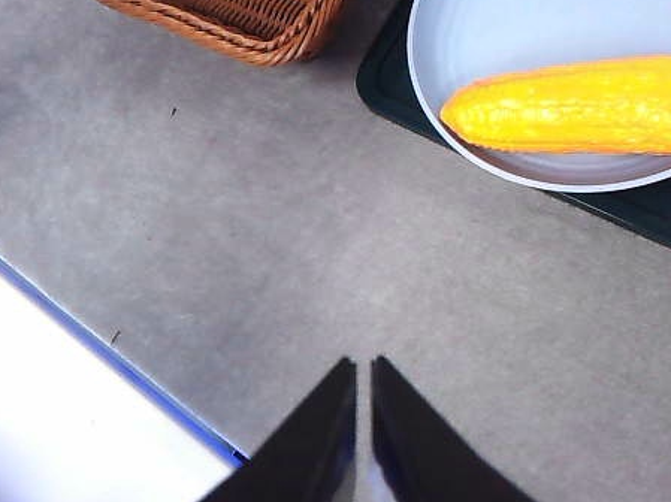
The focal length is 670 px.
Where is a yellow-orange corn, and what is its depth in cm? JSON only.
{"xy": [658, 103], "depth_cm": 30.8}
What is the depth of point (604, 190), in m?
0.325
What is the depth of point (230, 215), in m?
0.428
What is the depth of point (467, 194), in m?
0.378
